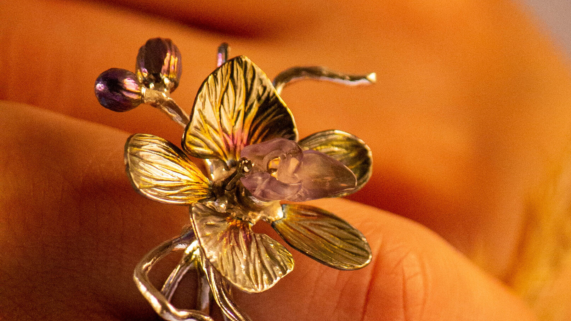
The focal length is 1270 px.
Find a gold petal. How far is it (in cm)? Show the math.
Pixel: (236, 113)
Endpoints: (184, 148), (273, 88)
Apparent size = sqrt((273 - 184)^2 + (148 - 88)^2) = 107 px
Actual size ≈ 1.4 cm
Depth = focal length * actual size / apparent size = 1270 * 1.4 / 107 = 16.6 cm
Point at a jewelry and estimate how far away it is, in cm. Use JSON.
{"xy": [236, 186], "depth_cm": 16.6}
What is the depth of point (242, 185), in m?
0.164
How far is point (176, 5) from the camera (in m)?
0.235
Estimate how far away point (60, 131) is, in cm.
18.2
